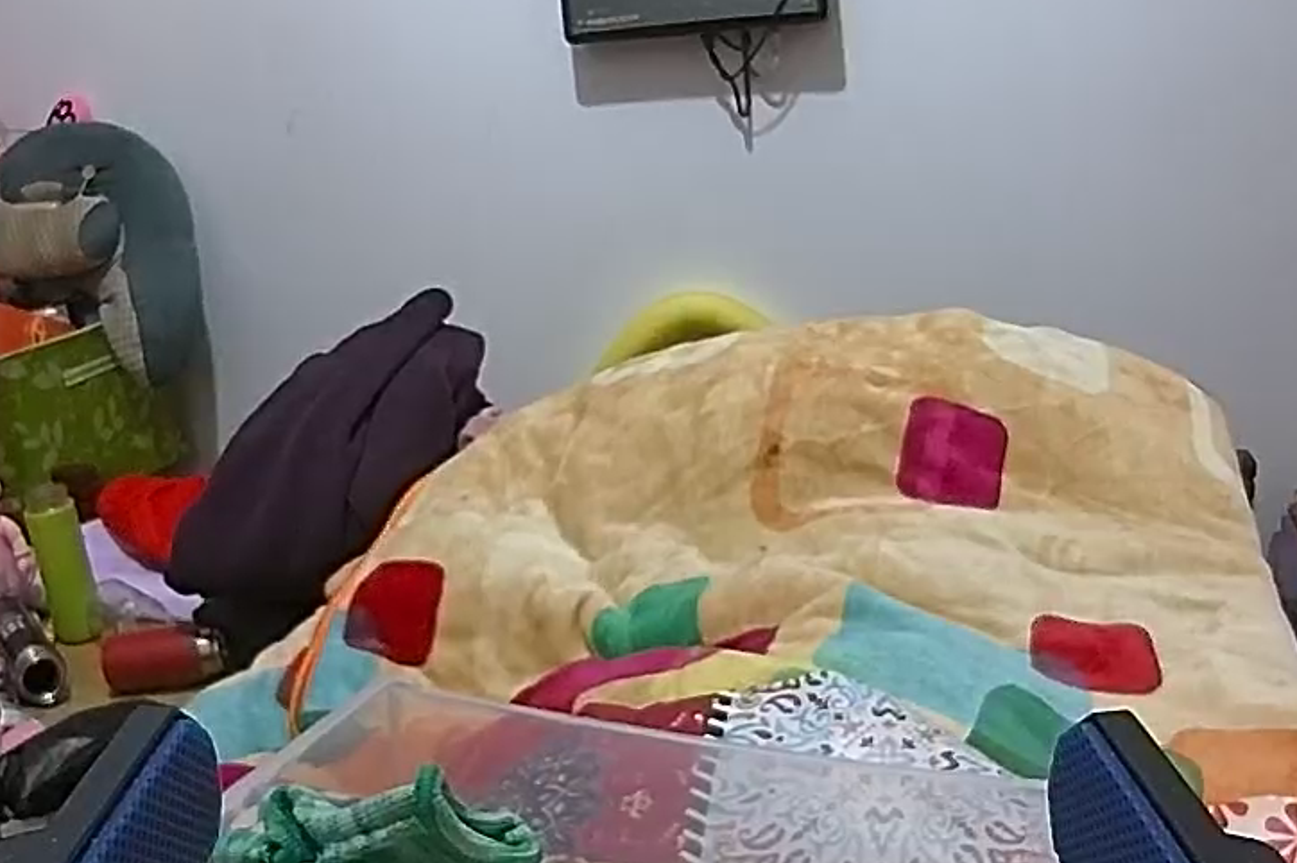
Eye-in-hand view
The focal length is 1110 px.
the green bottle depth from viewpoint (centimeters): 111.2
